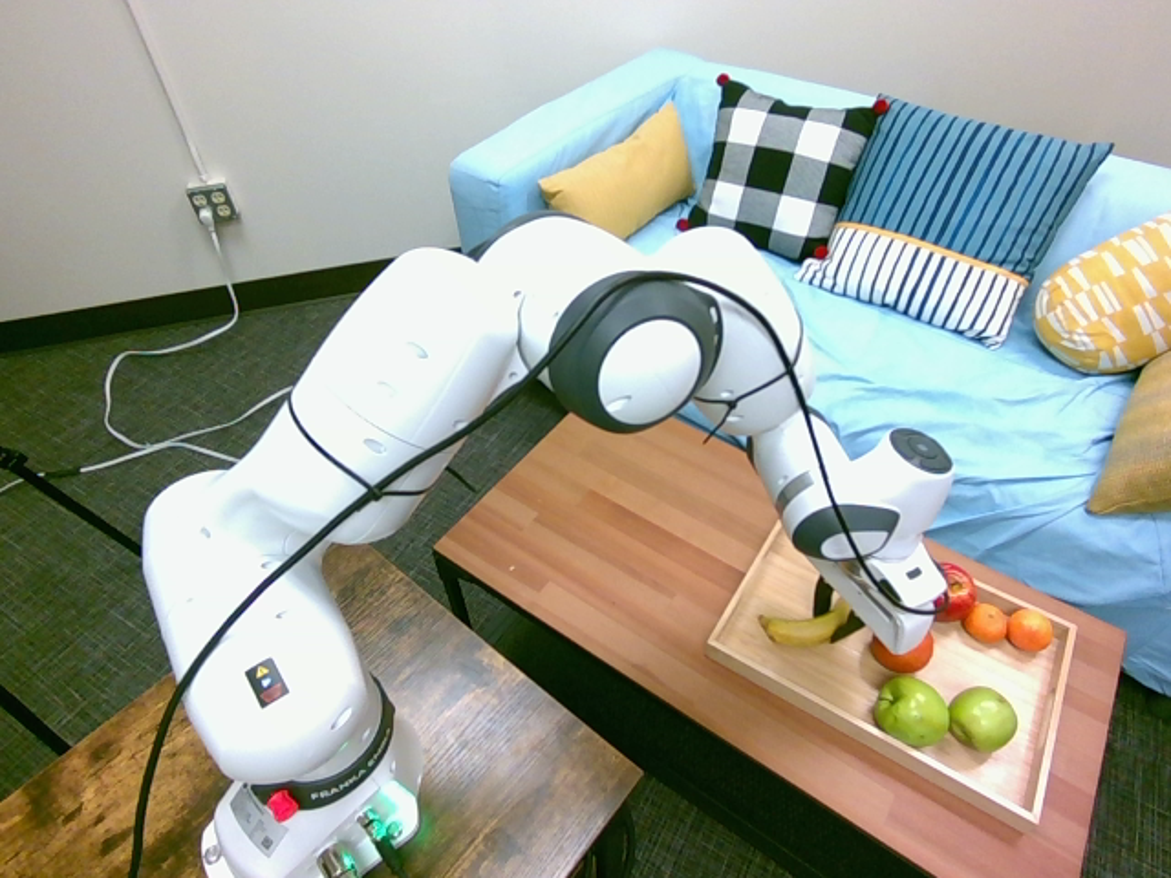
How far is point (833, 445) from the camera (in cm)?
80.5
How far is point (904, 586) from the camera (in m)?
0.809
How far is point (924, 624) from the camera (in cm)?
83.0
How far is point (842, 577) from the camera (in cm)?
91.4
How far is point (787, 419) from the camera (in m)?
0.587
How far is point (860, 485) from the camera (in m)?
0.744
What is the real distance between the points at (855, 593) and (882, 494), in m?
0.209
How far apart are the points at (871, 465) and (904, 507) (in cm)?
5.6
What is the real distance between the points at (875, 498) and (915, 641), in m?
0.218
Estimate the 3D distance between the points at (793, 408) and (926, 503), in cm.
27.2
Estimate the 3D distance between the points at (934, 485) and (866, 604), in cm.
21.1
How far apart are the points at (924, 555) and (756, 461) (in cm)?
21.9
